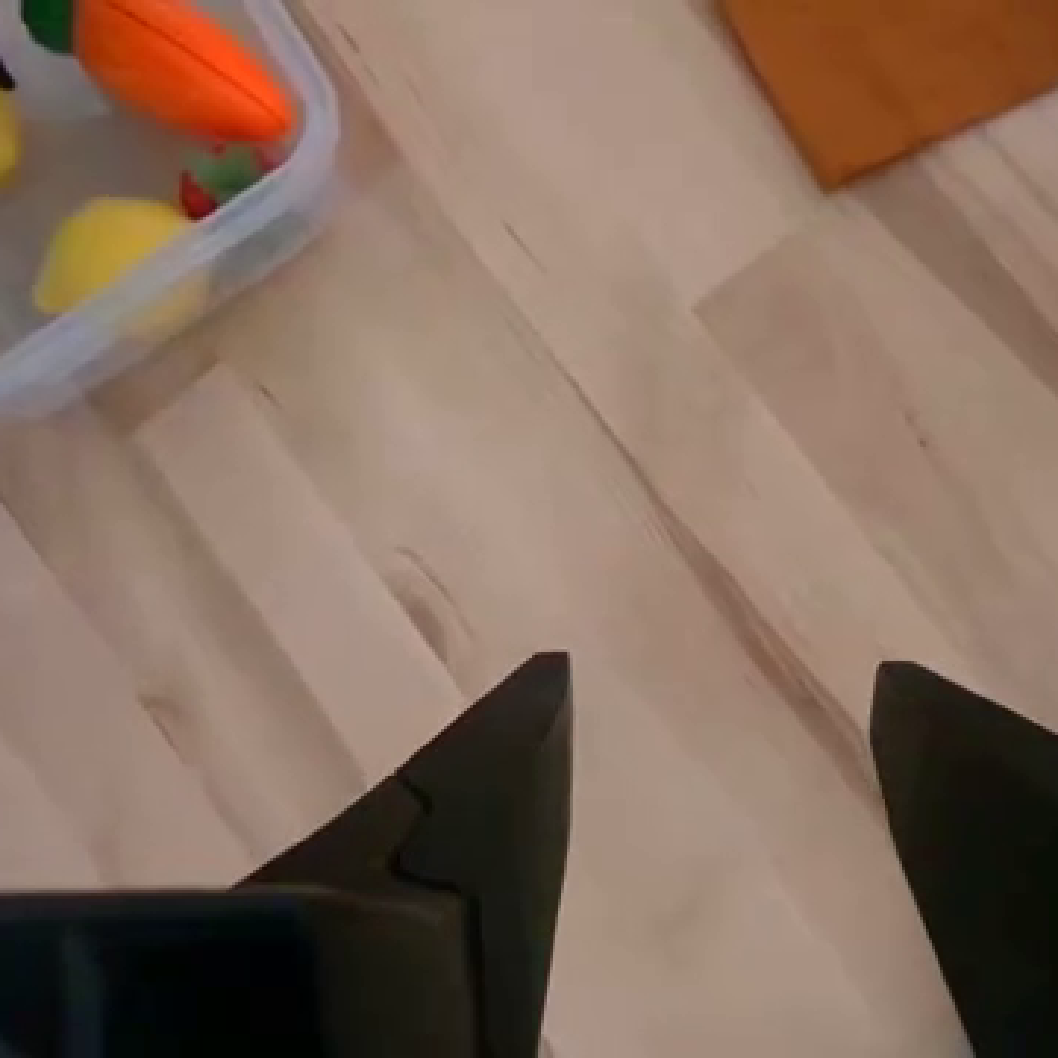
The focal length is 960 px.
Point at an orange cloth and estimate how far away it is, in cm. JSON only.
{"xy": [891, 72], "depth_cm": 32.4}
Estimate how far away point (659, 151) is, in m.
0.330
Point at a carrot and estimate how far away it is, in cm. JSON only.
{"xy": [160, 54], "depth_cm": 30.2}
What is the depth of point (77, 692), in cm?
32.9
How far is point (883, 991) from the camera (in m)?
0.311
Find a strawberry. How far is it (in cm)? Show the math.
Position in the image: (210, 163)
Edge pixels: (180, 200), (257, 146)
Apparent span = √((257 − 180)² + (200 − 146)²) = 94 px
True span ≈ 3.0 cm
Depth = focal length × true span / apparent span = 960 × 3.0 / 94 = 30.6 cm
